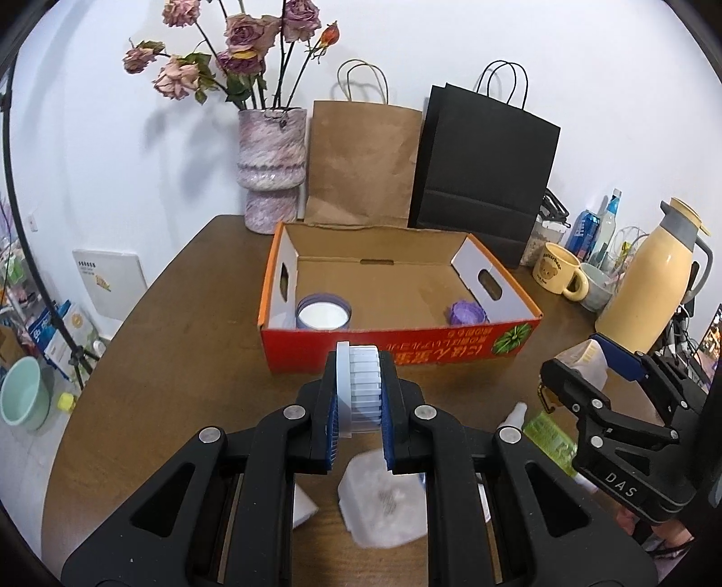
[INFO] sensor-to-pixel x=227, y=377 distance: 0.254 meters
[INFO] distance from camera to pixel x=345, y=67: 0.406 meters
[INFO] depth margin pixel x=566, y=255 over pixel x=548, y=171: 0.079 meters
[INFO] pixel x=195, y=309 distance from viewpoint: 0.323 meters
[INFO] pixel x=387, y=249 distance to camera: 0.456 meters
